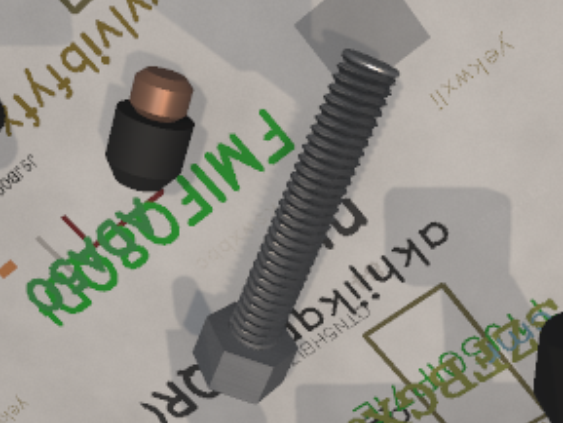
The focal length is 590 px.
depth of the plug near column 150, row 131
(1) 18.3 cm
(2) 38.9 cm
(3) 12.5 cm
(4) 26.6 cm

(1) 18.3 cm

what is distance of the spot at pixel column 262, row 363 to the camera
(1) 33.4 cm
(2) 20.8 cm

(2) 20.8 cm

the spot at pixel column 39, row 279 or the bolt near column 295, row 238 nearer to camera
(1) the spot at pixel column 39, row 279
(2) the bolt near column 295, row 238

(2) the bolt near column 295, row 238

